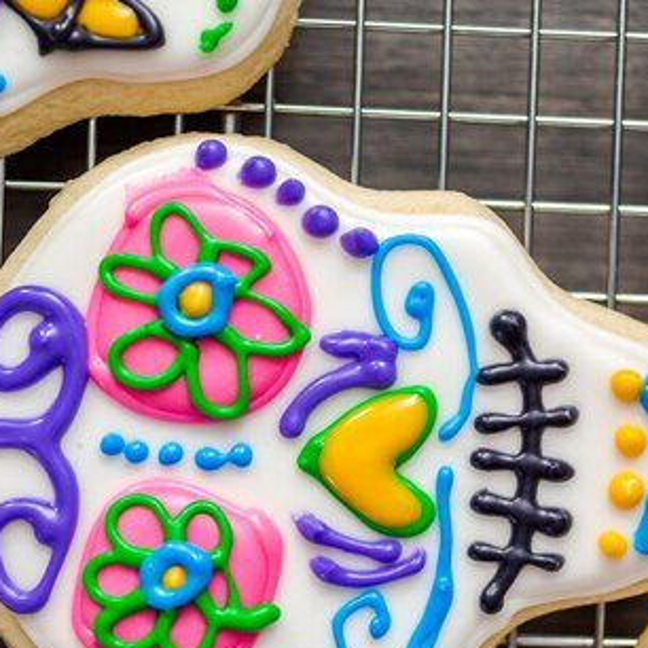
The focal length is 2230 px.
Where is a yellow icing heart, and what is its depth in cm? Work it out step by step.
Location: (375, 460)
Edges: (373, 528), (380, 394)
Apparent size = √((380 - 373)² + (528 - 394)²) = 134 px
Physical size ≈ 1.8 cm
Distance from the camera = focal length · physical size / apparent size = 2230 · 1.8 / 134 = 30.0 cm
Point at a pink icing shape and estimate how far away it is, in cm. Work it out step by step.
Location: (240, 316)
Edges: (168, 420), (221, 189)
Apparent size = √((221 - 168)² + (420 - 189)²) = 237 px
Physical size ≈ 3.2 cm
Distance from the camera = focal length · physical size / apparent size = 2230 · 3.2 / 237 = 30.1 cm
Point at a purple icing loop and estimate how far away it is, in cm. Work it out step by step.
Location: (32, 435)
Edges: (24, 613), (37, 286)
Apparent size = √((37 - 24)² + (613 - 286)²) = 327 px
Physical size ≈ 4.4 cm
Distance from the camera = focal length · physical size / apparent size = 2230 · 4.4 / 327 = 30.0 cm
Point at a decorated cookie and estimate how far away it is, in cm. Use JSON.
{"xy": [297, 443], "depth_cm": 30.2}
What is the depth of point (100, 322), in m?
0.301
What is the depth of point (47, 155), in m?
0.321
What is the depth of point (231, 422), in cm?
30.2
